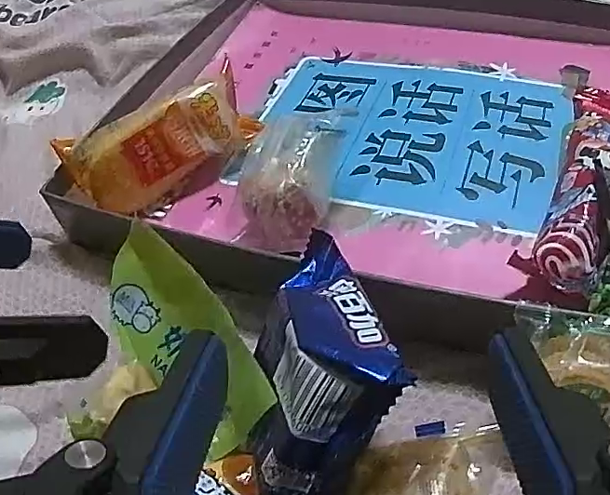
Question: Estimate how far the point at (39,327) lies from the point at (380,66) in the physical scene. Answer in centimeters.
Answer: 25.1 cm

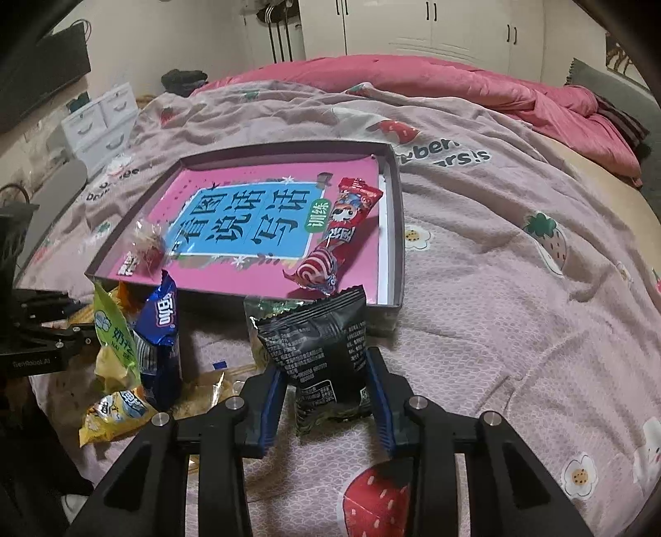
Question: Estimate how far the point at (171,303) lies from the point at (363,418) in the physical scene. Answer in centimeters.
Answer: 12.8 cm

